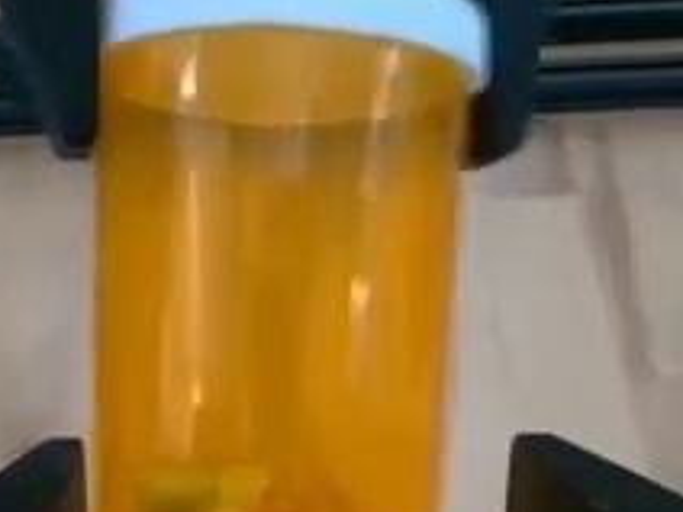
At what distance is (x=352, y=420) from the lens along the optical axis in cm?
10.2

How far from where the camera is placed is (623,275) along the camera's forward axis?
1.598 feet

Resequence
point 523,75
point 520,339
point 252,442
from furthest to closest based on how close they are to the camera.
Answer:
1. point 520,339
2. point 523,75
3. point 252,442

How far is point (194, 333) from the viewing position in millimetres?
102

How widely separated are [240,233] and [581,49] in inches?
19.79

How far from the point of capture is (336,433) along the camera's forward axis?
10.2 cm

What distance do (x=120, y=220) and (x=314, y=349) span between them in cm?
2.5

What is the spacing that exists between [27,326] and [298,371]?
0.389m

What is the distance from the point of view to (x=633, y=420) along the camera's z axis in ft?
1.434

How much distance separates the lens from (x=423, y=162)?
0.107m

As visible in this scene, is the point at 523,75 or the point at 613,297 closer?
the point at 523,75

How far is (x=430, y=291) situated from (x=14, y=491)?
46mm

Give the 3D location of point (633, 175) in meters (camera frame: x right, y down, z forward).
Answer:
(0.140, -0.038, 0.528)

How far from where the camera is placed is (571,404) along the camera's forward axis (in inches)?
17.37

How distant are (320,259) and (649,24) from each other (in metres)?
0.517

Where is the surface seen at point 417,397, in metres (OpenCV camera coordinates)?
(0.007, 0.014, 0.107)

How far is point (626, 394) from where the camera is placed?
1.461 ft

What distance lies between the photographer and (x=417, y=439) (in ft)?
0.350

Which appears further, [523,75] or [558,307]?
[558,307]

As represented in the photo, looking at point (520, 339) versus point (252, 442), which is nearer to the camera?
point (252, 442)

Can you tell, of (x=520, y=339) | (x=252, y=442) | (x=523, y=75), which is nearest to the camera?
(x=252, y=442)

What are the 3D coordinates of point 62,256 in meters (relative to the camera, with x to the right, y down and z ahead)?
(-0.135, 0.000, 0.492)

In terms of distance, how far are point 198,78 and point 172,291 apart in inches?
0.83
